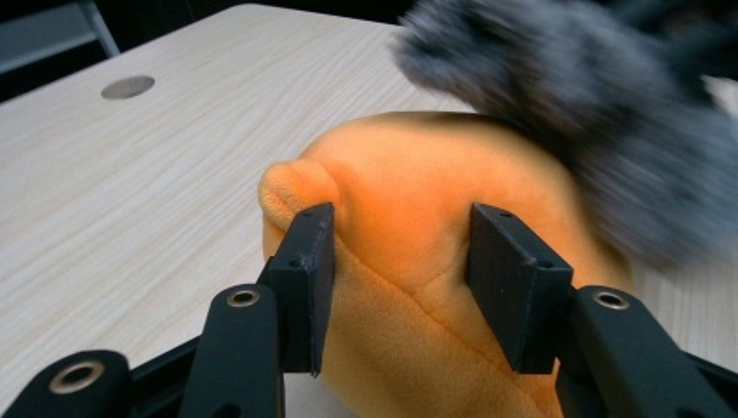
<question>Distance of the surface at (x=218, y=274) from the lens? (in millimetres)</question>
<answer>Around 207 mm.</answer>
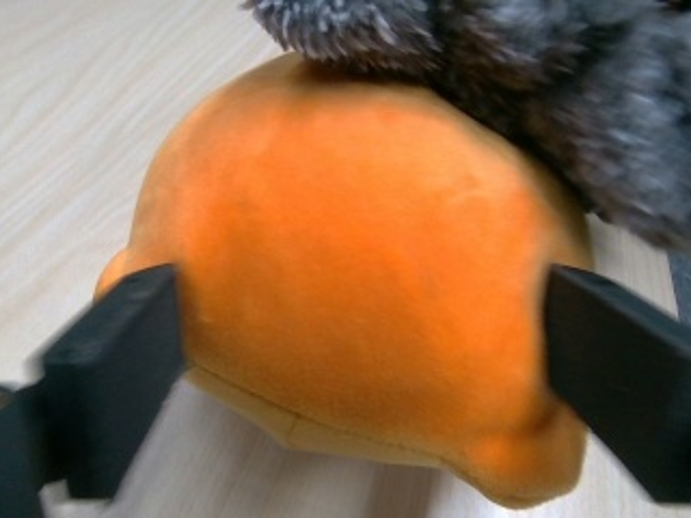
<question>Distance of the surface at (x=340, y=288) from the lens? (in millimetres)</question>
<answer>Around 79 mm.</answer>
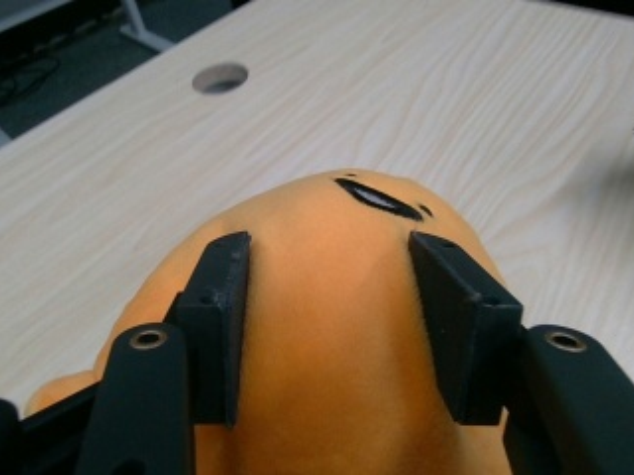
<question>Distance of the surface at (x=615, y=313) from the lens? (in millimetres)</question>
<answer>Around 212 mm.</answer>
